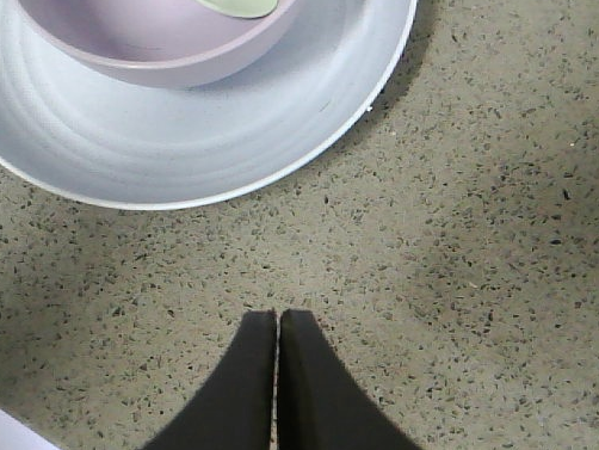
Prompt: At what distance from the camera does the spot at pixel (363, 223) appear? [metres]
Response: 0.253 metres

Prompt: Quick sanity check: the spot at pixel (539, 228) more than 0.3 metres out from the camera?
Response: no

Prompt: What depth would a depth sensor at the camera report for the spot at pixel (147, 233)? [metres]
Response: 0.256 metres

Prompt: What is the Euclidean distance between the spot at pixel (467, 246) and the spot at pixel (363, 223)? [metres]
Response: 0.043 metres

